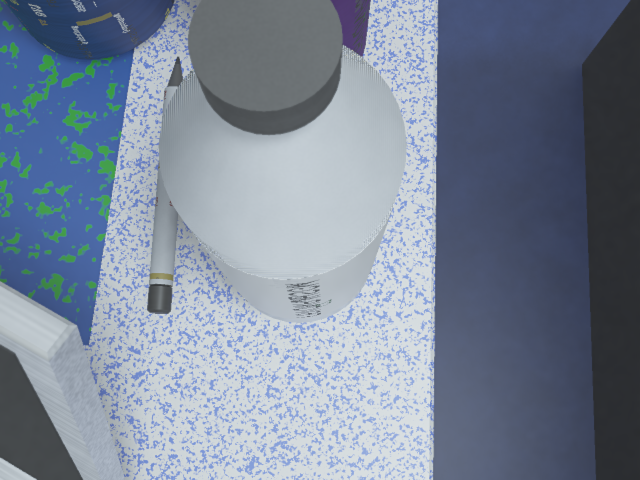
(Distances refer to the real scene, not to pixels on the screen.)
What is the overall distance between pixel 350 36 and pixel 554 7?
3.509 feet

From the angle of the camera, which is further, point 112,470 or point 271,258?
point 112,470

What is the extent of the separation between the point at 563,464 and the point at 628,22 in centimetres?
64.0

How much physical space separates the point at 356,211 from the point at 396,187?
0.64 inches

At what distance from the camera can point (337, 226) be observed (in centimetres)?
19.1

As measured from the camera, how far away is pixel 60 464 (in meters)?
0.230

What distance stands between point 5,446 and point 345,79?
0.183 metres

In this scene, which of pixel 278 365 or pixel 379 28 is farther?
pixel 379 28

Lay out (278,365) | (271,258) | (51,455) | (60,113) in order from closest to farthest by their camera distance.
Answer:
(271,258)
(51,455)
(278,365)
(60,113)

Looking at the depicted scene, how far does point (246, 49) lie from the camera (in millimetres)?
145

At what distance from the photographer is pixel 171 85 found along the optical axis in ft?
1.149

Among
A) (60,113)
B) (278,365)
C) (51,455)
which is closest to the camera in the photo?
(51,455)

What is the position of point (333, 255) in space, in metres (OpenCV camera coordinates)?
(0.004, 0.004, 0.199)

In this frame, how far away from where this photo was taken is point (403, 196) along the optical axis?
34.8cm

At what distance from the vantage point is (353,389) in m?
0.330

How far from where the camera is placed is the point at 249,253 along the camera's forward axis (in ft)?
0.642

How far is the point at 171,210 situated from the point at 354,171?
17.2cm

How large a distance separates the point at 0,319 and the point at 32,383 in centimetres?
2.6

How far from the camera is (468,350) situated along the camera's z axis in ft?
3.757

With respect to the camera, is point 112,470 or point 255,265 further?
point 112,470

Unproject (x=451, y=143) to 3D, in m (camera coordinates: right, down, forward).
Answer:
(0.212, -0.156, 1.215)

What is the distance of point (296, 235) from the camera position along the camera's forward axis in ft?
0.620

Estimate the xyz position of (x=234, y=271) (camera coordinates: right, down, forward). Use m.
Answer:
(-0.026, 0.010, 0.228)
